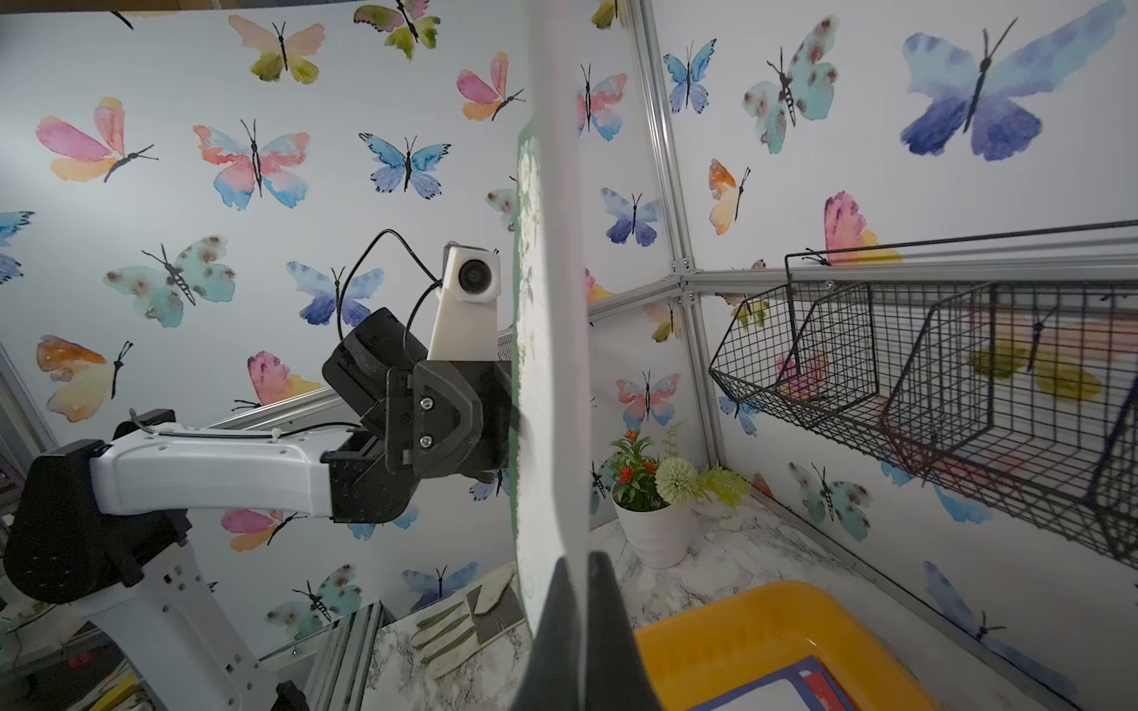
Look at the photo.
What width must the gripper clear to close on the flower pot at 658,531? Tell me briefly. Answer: Somewhere near 10.1 cm.
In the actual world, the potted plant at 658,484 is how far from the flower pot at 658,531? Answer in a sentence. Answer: The distance is about 7.3 cm.
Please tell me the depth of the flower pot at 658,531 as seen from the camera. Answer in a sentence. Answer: I'd say 61.1 cm.
